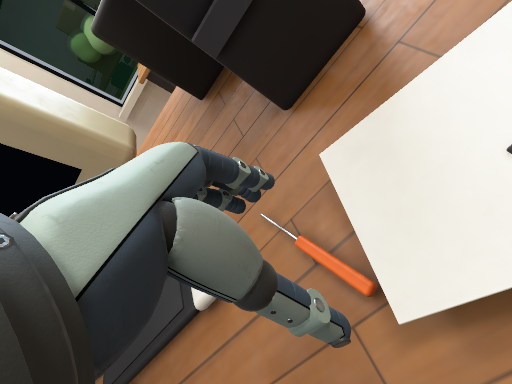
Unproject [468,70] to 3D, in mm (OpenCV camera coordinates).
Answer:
(208, -119, 265)

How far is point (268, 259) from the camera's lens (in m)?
0.45

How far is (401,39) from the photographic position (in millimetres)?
395

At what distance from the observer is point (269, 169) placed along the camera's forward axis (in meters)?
0.53

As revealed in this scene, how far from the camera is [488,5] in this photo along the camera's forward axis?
32.0cm

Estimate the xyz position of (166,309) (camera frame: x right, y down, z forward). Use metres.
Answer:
(-0.199, 0.261, 0.601)

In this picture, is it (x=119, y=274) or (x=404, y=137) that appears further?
(x=404, y=137)

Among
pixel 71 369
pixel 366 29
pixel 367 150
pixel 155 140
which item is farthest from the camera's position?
pixel 155 140

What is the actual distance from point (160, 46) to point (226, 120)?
288mm

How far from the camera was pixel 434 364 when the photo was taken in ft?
0.83

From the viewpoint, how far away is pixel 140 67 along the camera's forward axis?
2156mm

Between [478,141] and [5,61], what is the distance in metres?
2.94

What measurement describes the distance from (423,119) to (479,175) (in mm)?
81

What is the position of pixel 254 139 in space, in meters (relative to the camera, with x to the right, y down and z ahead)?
(-0.003, -0.115, 0.596)

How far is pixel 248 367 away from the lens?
413 millimetres

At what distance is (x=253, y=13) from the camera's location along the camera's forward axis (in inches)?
16.04

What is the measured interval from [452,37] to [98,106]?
278.0 centimetres

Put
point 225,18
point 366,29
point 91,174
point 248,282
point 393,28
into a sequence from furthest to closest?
point 91,174 > point 366,29 > point 393,28 > point 225,18 > point 248,282

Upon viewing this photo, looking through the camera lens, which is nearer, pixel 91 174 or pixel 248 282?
pixel 248 282

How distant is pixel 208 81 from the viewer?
86.0 centimetres

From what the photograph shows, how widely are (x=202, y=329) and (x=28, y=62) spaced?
8.744 ft

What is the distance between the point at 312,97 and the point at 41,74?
260.9 centimetres

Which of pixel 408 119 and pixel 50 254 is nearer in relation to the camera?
pixel 50 254
